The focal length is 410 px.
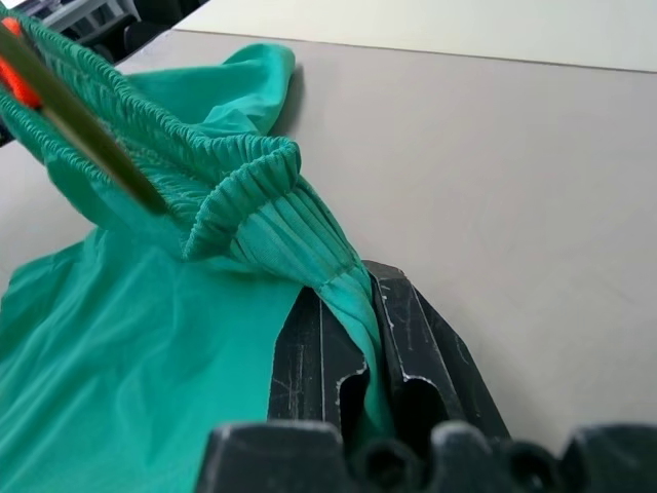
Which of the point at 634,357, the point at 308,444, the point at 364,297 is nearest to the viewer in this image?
the point at 308,444

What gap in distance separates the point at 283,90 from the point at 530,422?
271mm

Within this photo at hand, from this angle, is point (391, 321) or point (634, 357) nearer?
point (391, 321)

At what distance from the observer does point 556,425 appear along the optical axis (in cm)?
12.5

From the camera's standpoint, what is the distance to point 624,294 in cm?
14.2

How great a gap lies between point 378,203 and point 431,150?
4.7 cm

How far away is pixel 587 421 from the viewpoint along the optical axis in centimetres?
12.3

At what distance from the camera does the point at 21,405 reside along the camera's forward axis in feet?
0.62

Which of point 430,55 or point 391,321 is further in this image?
point 430,55

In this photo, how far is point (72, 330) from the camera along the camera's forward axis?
214mm

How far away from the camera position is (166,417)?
0.529 ft

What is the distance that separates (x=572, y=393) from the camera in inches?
5.06

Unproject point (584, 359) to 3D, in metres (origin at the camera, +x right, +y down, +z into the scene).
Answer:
(0.086, 0.039, 0.133)

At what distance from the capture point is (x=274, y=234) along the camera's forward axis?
8.0 cm

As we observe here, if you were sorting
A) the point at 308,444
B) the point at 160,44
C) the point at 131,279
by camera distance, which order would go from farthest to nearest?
the point at 160,44 > the point at 131,279 > the point at 308,444

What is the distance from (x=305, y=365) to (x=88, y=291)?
0.687ft

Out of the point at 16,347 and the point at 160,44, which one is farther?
the point at 160,44

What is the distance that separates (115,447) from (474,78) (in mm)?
278

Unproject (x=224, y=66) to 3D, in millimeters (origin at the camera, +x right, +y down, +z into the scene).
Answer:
(-84, -146, 337)

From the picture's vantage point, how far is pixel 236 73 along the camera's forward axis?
0.34 meters

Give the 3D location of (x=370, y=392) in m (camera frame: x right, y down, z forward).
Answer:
(0.007, 0.023, 0.060)

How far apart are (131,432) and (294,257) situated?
13.5 cm

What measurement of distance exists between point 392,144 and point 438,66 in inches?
3.30
